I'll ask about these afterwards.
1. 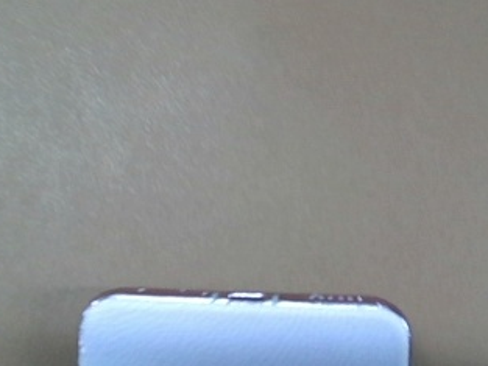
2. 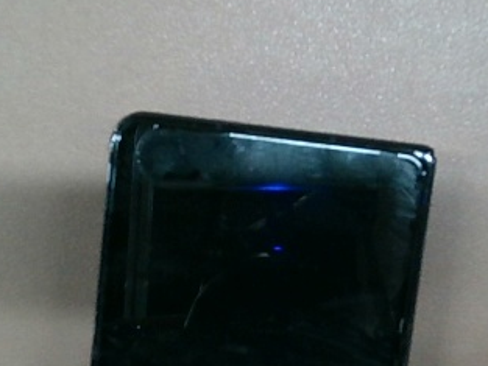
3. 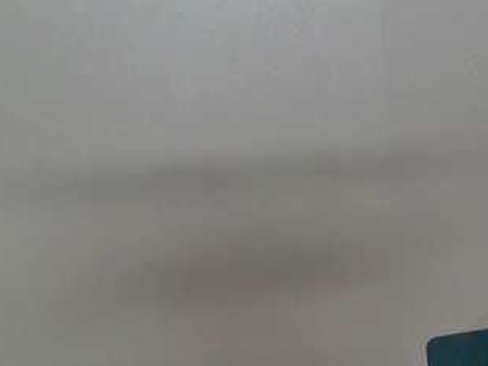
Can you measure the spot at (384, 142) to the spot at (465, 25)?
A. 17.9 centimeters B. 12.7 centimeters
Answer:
B
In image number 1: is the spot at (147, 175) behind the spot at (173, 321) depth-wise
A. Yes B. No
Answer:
A
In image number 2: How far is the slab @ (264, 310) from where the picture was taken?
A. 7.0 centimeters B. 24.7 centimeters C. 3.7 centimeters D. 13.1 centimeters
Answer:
D
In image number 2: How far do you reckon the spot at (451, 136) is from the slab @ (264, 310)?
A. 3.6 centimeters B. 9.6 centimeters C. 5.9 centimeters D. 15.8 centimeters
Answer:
C
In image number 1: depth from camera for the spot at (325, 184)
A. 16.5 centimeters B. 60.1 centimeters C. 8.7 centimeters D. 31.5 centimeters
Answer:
A
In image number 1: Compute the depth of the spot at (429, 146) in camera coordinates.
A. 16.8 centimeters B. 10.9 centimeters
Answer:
A
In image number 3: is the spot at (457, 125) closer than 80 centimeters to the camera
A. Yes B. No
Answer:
A
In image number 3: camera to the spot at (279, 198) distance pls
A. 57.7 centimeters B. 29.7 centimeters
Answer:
A
